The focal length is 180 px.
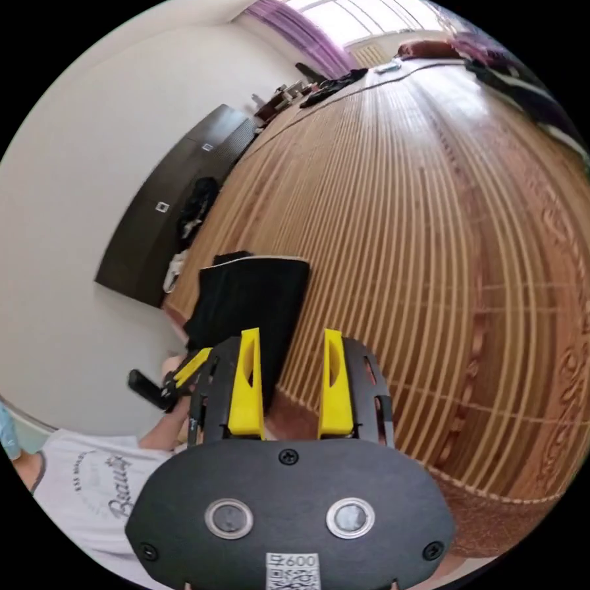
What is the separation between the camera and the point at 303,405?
233 millimetres

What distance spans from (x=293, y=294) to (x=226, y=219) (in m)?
0.756

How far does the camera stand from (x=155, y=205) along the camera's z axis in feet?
4.528

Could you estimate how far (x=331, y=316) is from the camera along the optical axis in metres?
0.283

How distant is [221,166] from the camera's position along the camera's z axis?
1751 millimetres

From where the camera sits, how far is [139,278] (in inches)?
53.02

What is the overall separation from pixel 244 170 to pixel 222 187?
0.358 metres

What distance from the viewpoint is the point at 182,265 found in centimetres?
121.3

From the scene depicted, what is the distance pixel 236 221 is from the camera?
76.6 centimetres

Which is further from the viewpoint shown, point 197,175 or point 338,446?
point 197,175

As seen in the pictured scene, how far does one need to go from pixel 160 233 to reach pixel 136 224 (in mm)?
270

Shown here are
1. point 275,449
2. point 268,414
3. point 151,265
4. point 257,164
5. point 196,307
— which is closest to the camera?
point 275,449

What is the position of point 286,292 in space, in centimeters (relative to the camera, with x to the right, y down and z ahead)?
(-1.5, -0.4, 32.4)

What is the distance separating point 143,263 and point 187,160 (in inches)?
47.19

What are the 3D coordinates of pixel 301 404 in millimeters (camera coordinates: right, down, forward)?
(11, 156, 235)

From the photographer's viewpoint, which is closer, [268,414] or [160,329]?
[268,414]

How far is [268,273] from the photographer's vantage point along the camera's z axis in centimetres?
35.7

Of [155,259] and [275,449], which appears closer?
[275,449]

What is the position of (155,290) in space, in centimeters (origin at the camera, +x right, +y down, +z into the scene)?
(-131.4, -7.5, 144.3)

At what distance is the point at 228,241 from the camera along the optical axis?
2.399 feet

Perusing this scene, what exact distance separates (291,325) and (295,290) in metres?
0.061

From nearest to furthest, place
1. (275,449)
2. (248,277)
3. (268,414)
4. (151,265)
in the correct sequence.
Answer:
1. (275,449)
2. (268,414)
3. (248,277)
4. (151,265)

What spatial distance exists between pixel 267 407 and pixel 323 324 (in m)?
0.165
